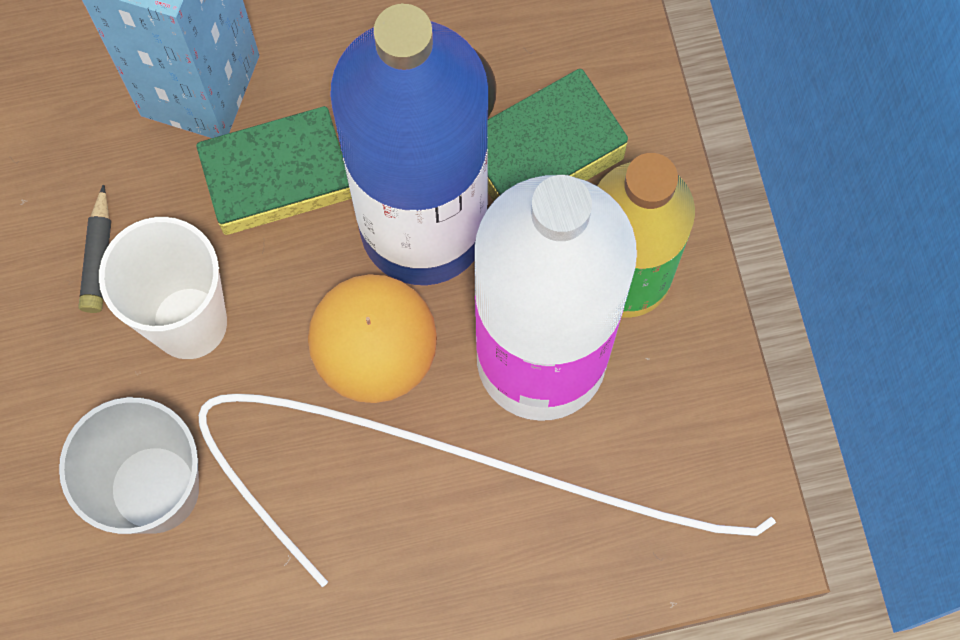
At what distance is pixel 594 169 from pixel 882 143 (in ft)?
1.358

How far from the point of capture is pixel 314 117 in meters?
1.171

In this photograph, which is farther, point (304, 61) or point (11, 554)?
point (304, 61)

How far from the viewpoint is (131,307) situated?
3.623 ft

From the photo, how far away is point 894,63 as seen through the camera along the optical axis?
1407 mm

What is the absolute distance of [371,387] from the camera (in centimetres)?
109.1

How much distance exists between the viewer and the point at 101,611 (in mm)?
1111

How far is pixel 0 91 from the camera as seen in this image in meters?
1.208

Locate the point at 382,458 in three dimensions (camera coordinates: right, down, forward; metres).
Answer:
(-0.065, 0.092, 1.137)

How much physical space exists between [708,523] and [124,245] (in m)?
0.416

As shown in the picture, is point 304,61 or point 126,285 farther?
point 304,61

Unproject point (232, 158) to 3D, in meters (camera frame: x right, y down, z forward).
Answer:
(-0.168, -0.110, 1.163)

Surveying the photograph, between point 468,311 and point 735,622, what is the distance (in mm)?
776

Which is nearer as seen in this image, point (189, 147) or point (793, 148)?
point (189, 147)

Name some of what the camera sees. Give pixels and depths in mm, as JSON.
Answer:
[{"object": "marker", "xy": [94, 255], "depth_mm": 1159}, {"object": "sponge", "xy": [274, 170], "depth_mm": 1161}]

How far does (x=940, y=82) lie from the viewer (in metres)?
1.312

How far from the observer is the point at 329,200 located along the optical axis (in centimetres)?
117.4

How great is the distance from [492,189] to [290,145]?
0.462 feet
